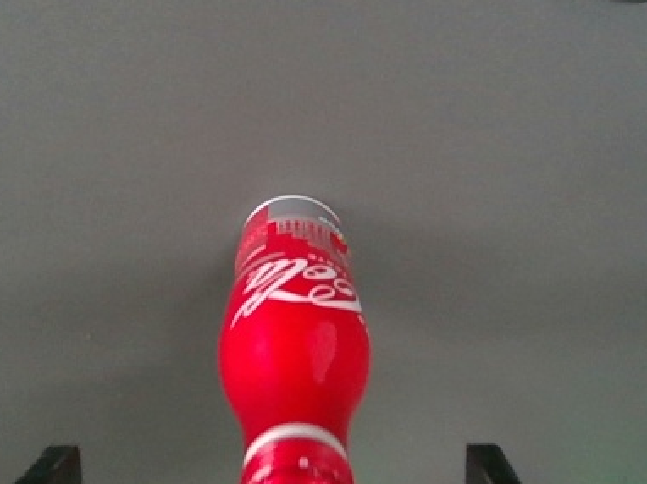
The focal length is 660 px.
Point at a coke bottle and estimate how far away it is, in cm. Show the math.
Location: (293, 337)
Edges: (222, 382), (364, 382)
Size in the image = 364 - 222 = 142 px
Physical size: about 4.2 cm
Distance from the camera = focal length * physical size / size in the image = 660 * 4.2 / 142 = 19.5 cm
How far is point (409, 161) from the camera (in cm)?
30.8
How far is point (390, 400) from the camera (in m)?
0.351
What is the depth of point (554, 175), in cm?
31.2
